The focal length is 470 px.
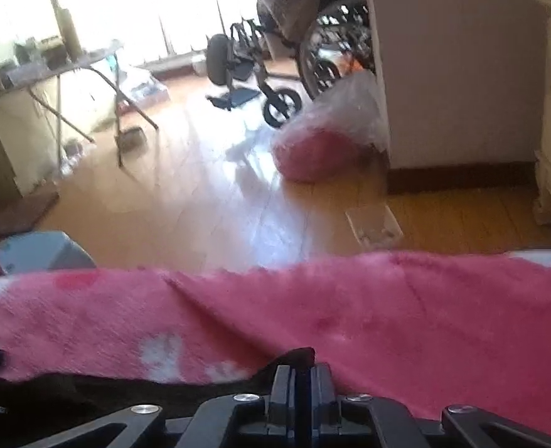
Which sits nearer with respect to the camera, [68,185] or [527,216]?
[527,216]

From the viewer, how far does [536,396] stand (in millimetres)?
168

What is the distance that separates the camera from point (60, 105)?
2.048 meters

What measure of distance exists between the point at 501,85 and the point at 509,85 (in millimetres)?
21

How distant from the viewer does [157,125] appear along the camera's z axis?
2.183 metres

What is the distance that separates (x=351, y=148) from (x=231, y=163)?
483mm

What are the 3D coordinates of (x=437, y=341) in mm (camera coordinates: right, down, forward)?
(77, 55, 209)

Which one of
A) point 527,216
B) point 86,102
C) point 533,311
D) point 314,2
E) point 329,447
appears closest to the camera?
point 329,447

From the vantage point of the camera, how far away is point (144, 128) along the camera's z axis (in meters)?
2.190

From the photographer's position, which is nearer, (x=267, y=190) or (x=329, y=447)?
(x=329, y=447)

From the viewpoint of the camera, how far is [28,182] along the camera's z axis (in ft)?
6.165

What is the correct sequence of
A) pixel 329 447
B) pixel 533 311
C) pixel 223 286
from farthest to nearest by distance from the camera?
pixel 223 286
pixel 533 311
pixel 329 447

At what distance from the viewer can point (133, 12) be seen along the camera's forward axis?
268.5cm

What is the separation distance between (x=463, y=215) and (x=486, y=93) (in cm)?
31.2

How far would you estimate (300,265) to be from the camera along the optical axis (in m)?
0.294

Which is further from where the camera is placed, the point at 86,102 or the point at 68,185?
the point at 86,102

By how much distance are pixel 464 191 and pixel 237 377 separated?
1.100m

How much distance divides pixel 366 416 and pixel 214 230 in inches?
47.98

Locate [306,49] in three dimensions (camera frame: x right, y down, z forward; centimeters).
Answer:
(9.7, -58.2, 148.9)

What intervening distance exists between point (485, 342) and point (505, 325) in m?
0.016

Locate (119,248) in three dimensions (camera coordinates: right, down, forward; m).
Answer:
(-0.463, 0.068, 1.339)

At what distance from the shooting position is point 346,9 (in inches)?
53.49

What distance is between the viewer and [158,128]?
215.3 centimetres
